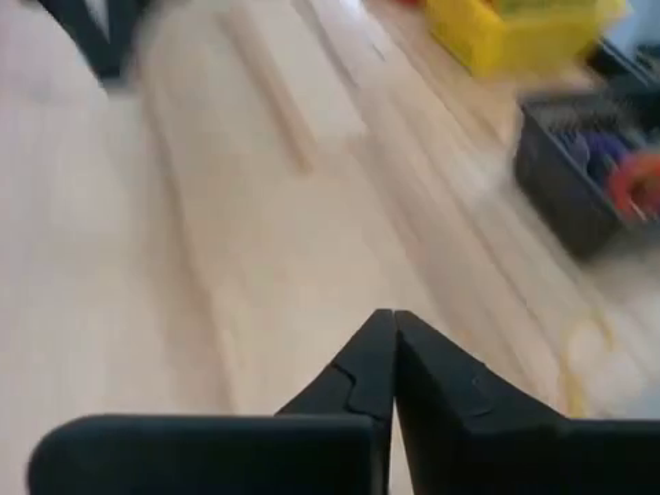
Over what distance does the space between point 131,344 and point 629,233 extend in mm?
250

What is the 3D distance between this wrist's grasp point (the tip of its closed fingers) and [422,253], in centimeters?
15.0

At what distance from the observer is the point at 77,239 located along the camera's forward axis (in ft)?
0.771

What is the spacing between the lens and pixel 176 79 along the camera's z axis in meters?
0.323

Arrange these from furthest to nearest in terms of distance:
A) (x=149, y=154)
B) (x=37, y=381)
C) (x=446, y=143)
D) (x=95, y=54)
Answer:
(x=446, y=143)
(x=149, y=154)
(x=37, y=381)
(x=95, y=54)

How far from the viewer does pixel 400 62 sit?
371mm

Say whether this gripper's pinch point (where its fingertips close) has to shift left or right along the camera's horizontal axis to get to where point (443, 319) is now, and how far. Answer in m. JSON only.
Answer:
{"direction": "right", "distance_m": 0.041}

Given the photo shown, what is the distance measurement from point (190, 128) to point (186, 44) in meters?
0.100

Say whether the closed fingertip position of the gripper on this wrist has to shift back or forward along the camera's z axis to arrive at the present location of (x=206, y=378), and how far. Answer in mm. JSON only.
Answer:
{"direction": "forward", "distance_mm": 91}

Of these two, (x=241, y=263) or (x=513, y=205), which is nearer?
(x=241, y=263)

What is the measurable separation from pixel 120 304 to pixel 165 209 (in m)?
0.061

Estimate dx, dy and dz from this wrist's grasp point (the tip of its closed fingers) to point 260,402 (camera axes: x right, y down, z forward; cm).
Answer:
(-4.7, 4.8, 8.7)

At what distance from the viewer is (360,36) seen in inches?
15.29

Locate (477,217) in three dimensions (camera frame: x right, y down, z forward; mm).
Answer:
(93, -18, 274)

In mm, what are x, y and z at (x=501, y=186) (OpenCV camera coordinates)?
(116, -41, 293)

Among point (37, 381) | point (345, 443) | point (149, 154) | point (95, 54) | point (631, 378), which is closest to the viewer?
point (345, 443)

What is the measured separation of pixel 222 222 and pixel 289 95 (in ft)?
0.414

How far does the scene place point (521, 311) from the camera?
0.235 m

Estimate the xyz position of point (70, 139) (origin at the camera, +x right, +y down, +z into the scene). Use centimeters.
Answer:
(-15.5, -6.5, 27.6)

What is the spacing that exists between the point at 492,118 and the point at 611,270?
145mm

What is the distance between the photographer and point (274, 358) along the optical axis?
20.7 centimetres

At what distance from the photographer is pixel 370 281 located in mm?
238

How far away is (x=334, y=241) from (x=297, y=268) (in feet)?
0.093

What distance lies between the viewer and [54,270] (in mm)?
223

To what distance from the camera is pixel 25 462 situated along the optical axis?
0.174 metres

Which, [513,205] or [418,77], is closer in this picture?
[513,205]

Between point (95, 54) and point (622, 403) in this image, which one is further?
point (622, 403)
